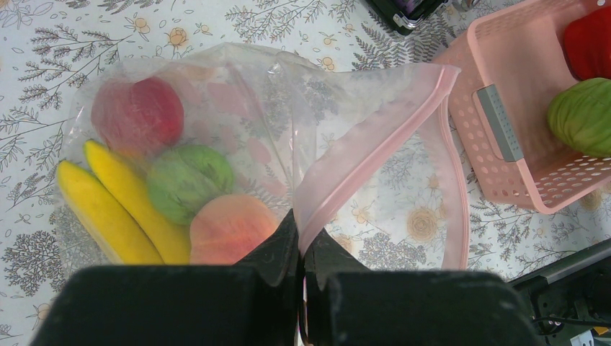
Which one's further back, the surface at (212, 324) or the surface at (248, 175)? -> surface at (248, 175)
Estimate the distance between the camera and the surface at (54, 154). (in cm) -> 29.8
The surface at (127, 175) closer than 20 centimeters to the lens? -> no
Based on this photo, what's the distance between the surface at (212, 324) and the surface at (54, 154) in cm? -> 35.9
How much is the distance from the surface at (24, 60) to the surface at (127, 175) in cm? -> 16.6
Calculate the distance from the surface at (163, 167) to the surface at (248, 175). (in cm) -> 7.9
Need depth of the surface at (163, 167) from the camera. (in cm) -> 26.4
